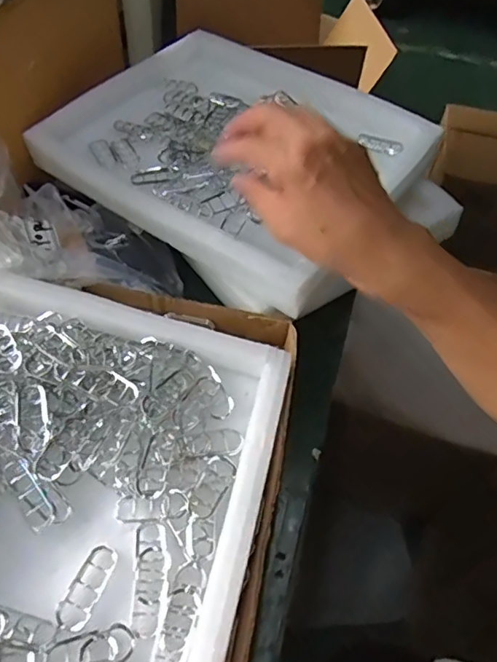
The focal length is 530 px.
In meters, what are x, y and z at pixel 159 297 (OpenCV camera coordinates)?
(-0.085, -0.032, 0.509)

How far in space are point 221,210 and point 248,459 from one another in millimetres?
255

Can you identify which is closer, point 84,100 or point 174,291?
point 174,291

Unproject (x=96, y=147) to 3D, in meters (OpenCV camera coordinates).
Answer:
(-0.163, -0.197, 0.571)

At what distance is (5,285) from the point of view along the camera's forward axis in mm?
452

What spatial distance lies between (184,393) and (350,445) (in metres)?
0.56

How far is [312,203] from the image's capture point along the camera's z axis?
0.34m

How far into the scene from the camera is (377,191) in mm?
358

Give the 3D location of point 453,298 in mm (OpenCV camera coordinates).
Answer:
(135, -21, 350)

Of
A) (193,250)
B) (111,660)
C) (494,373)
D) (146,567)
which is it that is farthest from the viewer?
(193,250)

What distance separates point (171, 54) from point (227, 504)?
1.819ft

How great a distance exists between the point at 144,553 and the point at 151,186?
0.35 m

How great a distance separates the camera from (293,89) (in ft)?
2.09

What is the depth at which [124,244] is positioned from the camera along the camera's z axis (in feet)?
1.78

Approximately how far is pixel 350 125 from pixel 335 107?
0.03 metres

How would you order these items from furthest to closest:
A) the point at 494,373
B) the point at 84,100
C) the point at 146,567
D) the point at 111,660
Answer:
1. the point at 84,100
2. the point at 494,373
3. the point at 146,567
4. the point at 111,660

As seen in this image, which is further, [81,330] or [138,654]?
[81,330]

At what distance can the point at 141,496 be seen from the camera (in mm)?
379

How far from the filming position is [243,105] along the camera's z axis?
0.62 m

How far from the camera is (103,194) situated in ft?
1.76

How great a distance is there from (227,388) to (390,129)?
35.8 centimetres

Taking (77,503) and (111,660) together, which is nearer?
(111,660)

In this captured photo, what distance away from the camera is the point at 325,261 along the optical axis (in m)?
0.36
